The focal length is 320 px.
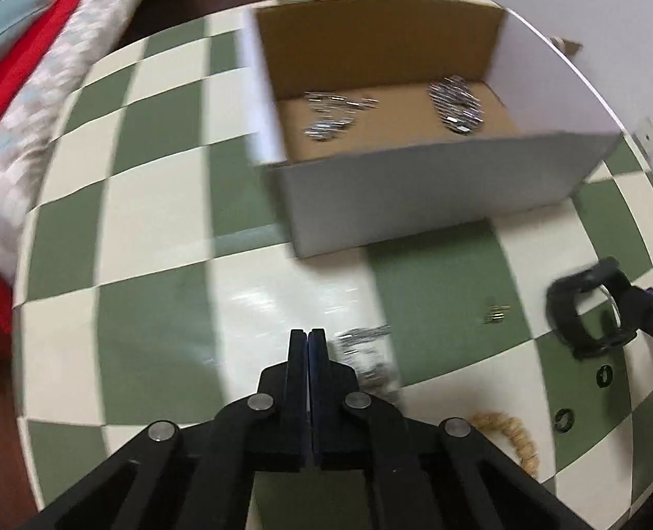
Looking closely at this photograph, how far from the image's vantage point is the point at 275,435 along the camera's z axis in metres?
0.068

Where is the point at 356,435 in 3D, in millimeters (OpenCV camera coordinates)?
(8, 42, 70)

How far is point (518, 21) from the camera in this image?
12.7 cm

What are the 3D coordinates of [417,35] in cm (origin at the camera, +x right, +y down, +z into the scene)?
(5.8, -13.8, 15.1)

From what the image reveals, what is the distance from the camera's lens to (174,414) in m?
0.120

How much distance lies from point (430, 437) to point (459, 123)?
174mm

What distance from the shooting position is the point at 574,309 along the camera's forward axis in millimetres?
111

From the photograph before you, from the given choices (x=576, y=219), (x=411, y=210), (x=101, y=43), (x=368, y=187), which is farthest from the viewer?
(x=101, y=43)

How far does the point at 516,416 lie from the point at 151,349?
0.175 meters

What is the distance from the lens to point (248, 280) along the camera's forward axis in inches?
5.59

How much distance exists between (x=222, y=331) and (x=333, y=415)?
0.075 metres

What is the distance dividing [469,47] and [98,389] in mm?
302

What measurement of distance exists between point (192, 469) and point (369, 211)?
0.336 ft

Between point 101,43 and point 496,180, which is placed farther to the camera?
point 101,43

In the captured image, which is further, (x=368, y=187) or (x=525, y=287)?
(x=525, y=287)

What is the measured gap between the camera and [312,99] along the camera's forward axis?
0.587 feet

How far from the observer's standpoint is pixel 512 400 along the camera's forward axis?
0.393 ft

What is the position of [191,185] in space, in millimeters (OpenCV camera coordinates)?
(-75, -44, 162)

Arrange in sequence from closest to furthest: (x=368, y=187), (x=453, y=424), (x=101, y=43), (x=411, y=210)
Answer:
(x=453, y=424)
(x=368, y=187)
(x=411, y=210)
(x=101, y=43)

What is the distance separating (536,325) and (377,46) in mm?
178

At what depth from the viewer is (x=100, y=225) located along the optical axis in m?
0.154

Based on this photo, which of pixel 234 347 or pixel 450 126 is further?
pixel 450 126

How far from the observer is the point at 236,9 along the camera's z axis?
0.244m
